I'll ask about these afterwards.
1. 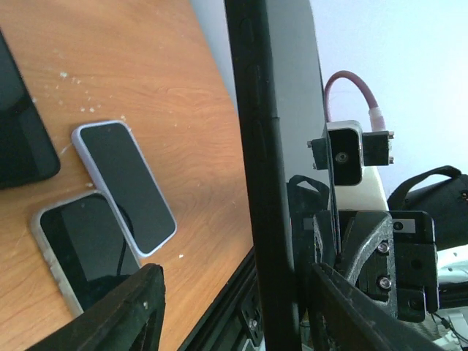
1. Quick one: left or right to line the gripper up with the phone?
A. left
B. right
A
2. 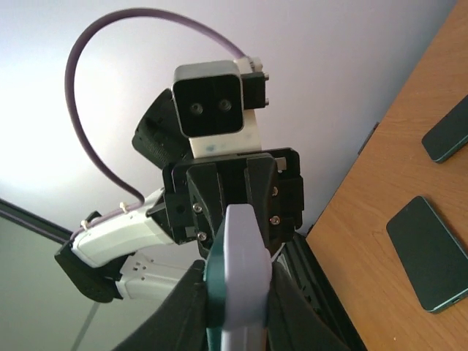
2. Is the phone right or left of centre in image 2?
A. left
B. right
B
